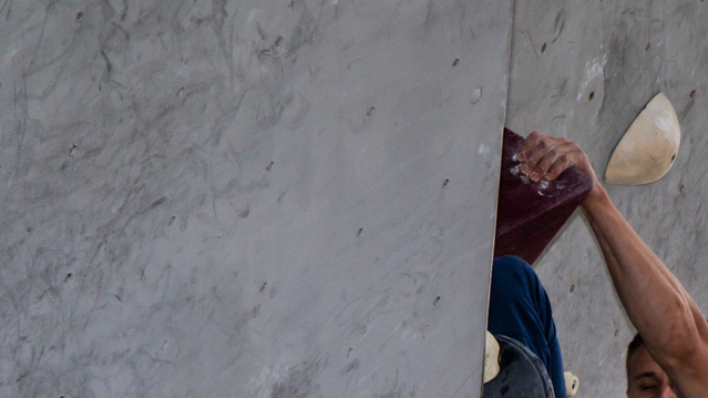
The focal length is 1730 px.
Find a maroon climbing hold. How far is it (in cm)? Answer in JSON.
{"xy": [533, 205], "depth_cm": 276.0}
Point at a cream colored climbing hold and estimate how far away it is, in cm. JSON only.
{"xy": [646, 146], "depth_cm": 330.8}
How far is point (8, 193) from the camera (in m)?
1.991
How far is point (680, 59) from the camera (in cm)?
334.2
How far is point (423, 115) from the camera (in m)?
2.340
